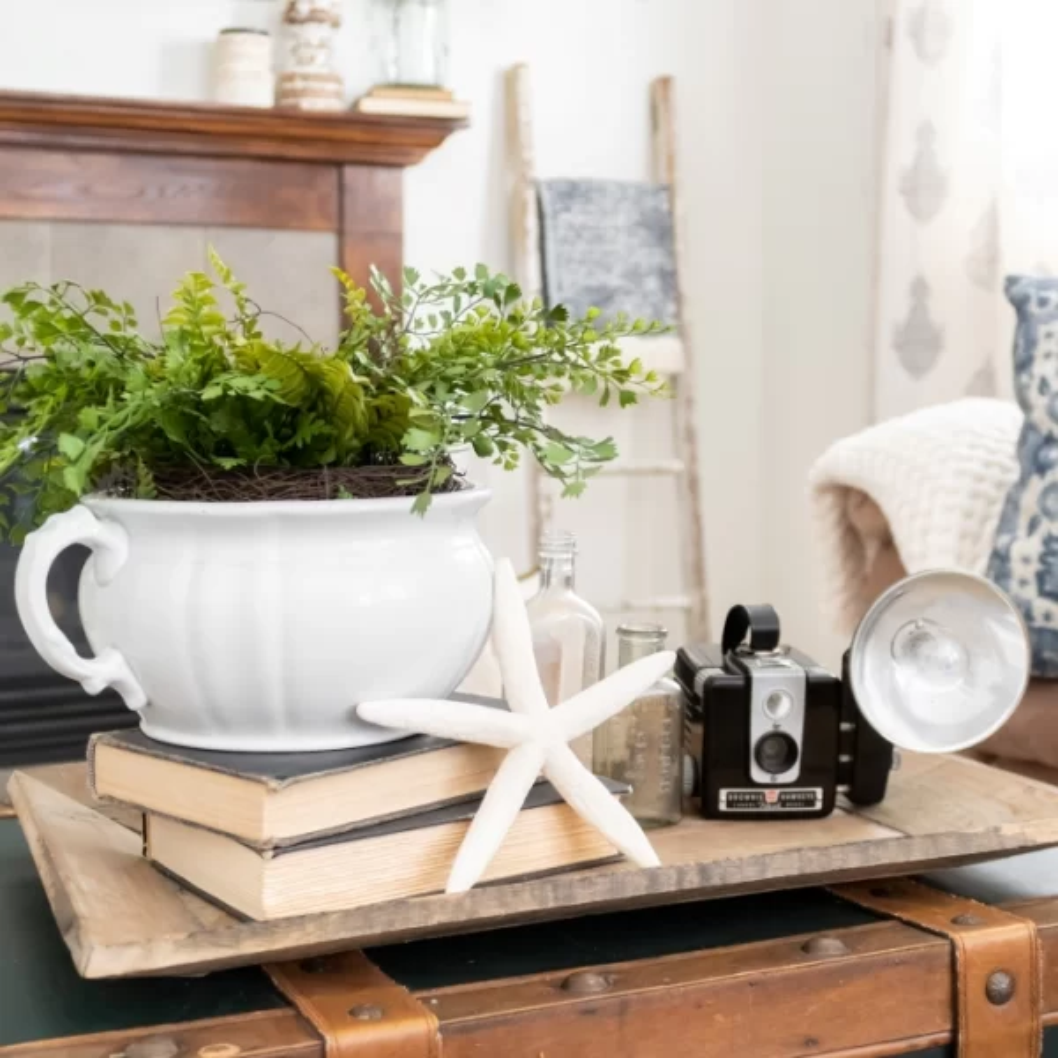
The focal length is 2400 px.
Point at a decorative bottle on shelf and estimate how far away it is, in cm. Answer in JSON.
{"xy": [565, 630], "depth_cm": 171.6}
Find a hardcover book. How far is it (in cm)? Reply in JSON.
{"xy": [371, 857], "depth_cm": 141.5}
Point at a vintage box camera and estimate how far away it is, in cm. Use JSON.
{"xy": [776, 727], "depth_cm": 162.6}
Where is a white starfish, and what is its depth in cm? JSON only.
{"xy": [529, 739], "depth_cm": 146.8}
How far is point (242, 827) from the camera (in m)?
1.398
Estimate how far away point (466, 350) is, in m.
1.482
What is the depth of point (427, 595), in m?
1.476
